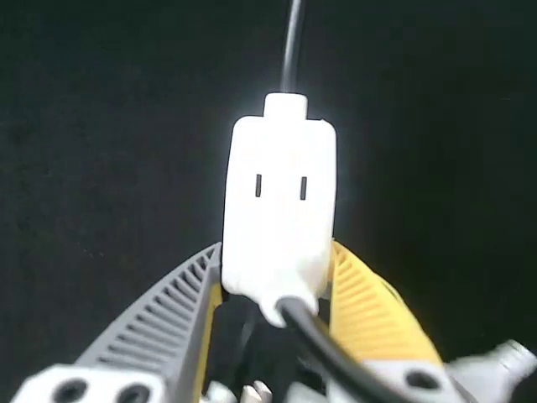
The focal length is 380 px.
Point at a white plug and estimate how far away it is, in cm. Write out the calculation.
Location: (280, 185)
Opposite edges: (225, 205), (333, 213)
Size in the image = sqrt((333 - 225)^2 + (213 - 205)^2) = 108 px
True size ≈ 3.4 cm
Distance from the camera = focal length * true size / size in the image = 380 * 3.4 / 108 = 12.0 cm
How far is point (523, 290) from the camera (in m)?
0.182
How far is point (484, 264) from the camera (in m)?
0.185
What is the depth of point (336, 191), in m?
0.196
